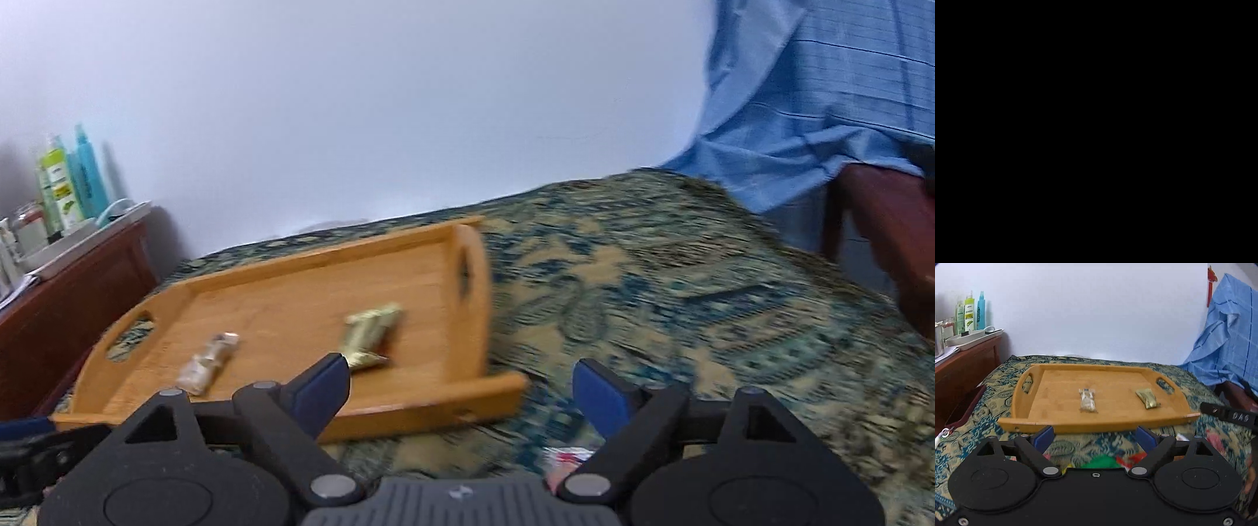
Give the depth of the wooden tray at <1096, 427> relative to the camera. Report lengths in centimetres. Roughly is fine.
23 cm
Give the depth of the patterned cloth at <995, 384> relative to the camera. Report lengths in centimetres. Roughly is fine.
35 cm
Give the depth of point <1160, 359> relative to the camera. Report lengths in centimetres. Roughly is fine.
73 cm
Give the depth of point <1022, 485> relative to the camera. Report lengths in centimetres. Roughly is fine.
5 cm
